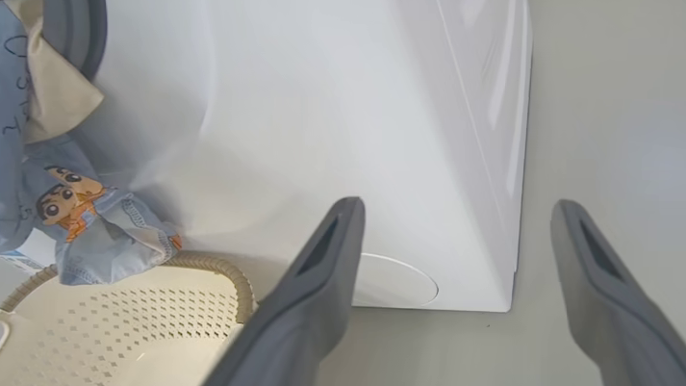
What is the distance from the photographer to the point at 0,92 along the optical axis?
287 mm

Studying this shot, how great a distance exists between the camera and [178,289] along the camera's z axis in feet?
1.617

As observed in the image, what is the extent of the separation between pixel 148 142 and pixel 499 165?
0.255 meters

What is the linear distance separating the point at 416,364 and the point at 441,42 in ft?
1.010

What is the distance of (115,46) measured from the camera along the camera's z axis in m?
0.281

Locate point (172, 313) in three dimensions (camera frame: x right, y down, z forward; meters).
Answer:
(-0.168, 0.120, 0.542)

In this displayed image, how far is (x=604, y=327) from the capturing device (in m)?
0.072

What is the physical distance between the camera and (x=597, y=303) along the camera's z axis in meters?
0.073

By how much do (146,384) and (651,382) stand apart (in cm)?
59.3

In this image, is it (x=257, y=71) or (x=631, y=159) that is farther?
(x=631, y=159)

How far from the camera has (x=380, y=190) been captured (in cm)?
29.2

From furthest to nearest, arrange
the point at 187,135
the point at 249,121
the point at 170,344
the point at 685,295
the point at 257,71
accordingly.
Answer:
the point at 170,344 → the point at 685,295 → the point at 187,135 → the point at 249,121 → the point at 257,71

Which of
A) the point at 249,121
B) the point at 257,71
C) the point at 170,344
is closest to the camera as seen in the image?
the point at 257,71

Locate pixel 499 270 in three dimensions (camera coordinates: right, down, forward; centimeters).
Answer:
(12.1, 6.1, 35.9)

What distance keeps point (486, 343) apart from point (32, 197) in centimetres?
35.2

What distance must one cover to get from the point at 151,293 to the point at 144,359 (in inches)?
4.71

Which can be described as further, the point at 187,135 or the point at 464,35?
the point at 187,135

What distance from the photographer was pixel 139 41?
0.886ft

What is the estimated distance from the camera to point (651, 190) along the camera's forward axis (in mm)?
412

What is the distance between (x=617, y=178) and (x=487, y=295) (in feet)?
0.630

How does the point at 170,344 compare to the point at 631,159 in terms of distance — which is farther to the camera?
the point at 170,344

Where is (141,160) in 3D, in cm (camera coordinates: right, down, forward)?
(-13.7, -2.5, 36.3)

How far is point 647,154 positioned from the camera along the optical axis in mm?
434
